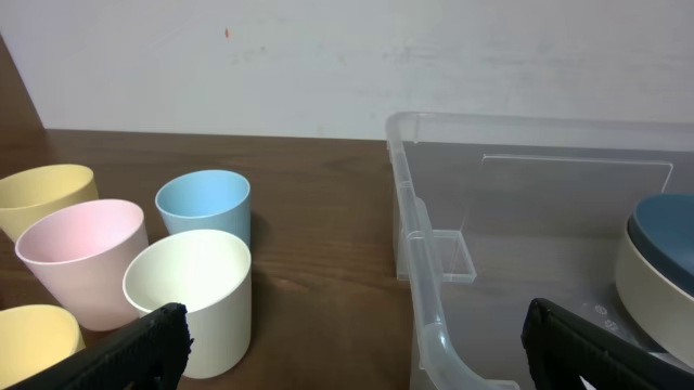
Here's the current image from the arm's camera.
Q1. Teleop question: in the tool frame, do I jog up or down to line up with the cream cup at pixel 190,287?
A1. down

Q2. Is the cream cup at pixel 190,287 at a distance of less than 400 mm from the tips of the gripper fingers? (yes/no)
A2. yes

